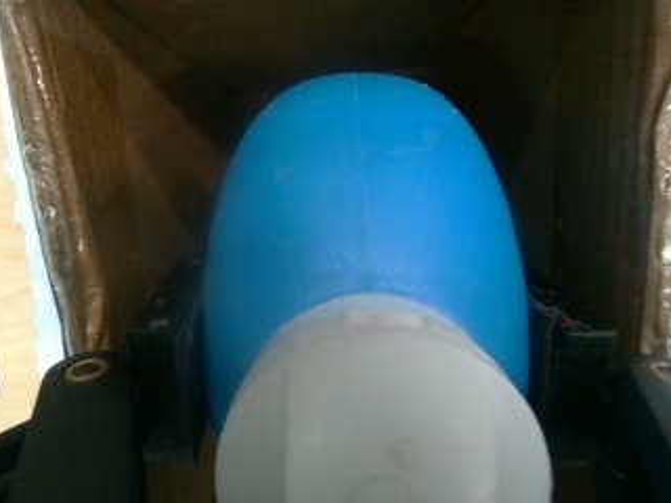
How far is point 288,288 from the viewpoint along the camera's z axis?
0.066 metres

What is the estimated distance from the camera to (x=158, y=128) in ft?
0.308

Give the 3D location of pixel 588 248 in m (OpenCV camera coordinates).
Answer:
(0.041, -0.001, 0.077)

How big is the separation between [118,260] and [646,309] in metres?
0.082

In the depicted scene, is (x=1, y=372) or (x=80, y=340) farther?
(x=1, y=372)

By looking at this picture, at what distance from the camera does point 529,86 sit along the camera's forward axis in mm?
106

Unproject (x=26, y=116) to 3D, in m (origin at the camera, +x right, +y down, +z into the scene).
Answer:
(-0.049, -0.021, 0.067)

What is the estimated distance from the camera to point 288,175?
68 millimetres

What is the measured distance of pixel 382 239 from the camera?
0.215 feet

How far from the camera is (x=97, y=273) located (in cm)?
7.7

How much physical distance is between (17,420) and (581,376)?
0.327 m

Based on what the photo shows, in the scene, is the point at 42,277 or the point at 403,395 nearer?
the point at 403,395

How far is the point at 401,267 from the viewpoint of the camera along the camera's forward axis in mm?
66

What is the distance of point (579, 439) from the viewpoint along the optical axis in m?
0.077

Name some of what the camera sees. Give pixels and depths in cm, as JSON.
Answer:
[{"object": "blue bottle", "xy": [365, 219], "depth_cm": 6.6}, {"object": "white cap", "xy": [382, 409], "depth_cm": 5.2}]

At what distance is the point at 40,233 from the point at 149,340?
2.7 cm

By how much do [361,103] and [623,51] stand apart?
0.043 metres
